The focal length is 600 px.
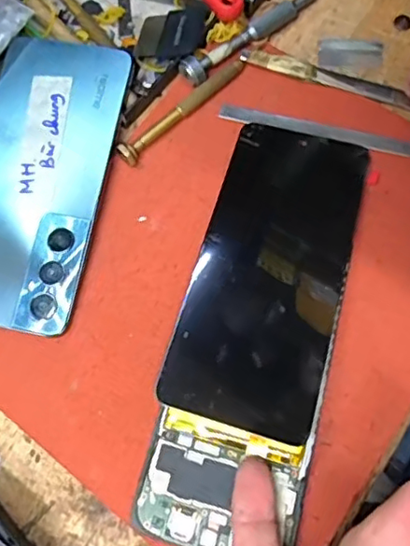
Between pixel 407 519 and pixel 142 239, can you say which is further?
pixel 142 239

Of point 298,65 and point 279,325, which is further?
point 279,325

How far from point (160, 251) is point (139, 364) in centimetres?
6.0

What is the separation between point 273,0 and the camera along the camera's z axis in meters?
0.362

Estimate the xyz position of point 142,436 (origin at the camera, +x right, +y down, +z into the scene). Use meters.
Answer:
(-0.030, 0.078, 0.299)

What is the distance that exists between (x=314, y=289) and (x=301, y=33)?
0.761 metres

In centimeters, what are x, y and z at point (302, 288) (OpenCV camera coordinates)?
(17.9, 2.7, 111.6)

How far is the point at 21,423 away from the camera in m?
0.306

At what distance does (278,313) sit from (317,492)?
3.725ft

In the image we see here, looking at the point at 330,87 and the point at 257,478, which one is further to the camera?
the point at 330,87

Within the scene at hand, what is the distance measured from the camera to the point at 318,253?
103.6cm

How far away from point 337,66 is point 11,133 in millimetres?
194

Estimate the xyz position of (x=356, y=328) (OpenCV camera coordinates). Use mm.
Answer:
(75, 27, 303)

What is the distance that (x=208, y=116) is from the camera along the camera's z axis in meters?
0.338

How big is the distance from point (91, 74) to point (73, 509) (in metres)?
0.226

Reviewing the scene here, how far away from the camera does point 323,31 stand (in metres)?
0.353

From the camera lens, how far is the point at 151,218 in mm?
326

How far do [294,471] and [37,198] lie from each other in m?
0.187

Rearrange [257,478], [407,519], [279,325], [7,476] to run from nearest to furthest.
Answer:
1. [407,519]
2. [257,478]
3. [7,476]
4. [279,325]

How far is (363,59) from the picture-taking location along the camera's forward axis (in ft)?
1.127

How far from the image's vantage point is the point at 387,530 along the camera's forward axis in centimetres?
22.5

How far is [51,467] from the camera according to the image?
0.303 meters

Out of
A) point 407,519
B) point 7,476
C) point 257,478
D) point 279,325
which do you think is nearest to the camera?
point 407,519
